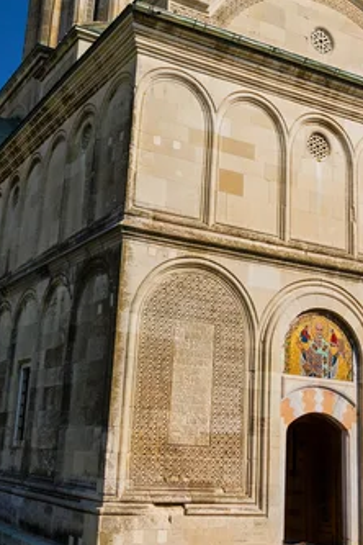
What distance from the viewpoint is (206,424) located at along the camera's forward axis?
11.5m

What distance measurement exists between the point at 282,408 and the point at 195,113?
4.84 m

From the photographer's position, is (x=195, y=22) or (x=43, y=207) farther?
(x=43, y=207)

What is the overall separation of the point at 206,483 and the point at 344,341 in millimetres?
3492

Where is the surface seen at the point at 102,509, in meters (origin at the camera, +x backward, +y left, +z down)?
(-10.41, 1.04, 3.08)

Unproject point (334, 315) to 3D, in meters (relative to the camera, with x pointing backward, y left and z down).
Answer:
(-13.07, -2.55, 0.70)

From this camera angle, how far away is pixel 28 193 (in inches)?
648

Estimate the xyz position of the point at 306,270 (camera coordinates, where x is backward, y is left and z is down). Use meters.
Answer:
(-12.89, -2.07, -0.03)

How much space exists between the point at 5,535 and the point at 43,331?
3.38m

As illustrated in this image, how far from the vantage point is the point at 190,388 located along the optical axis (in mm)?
11455

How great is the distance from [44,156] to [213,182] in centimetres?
485

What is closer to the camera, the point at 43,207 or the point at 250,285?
the point at 250,285

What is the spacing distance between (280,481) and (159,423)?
2.16 m

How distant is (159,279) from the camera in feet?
37.7

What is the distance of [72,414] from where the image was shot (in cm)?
1199

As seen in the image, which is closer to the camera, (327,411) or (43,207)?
(327,411)

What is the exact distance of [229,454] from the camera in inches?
457

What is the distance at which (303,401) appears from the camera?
1248 cm

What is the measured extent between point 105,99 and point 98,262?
2969 millimetres

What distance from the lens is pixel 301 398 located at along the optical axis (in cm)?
1246

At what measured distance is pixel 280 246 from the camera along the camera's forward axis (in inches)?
501
